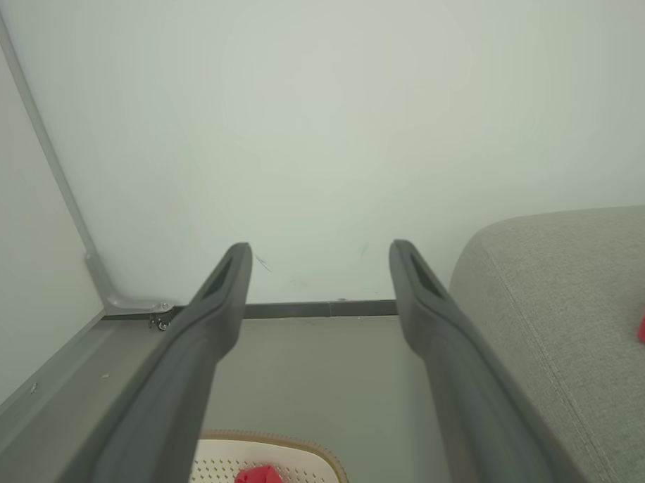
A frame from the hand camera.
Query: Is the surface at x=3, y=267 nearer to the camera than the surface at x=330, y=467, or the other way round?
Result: the surface at x=330, y=467
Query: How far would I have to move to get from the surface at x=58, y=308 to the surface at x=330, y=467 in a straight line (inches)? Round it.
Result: It's about 31 in.
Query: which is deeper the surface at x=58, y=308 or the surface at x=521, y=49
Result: The surface at x=58, y=308, it's more distant.
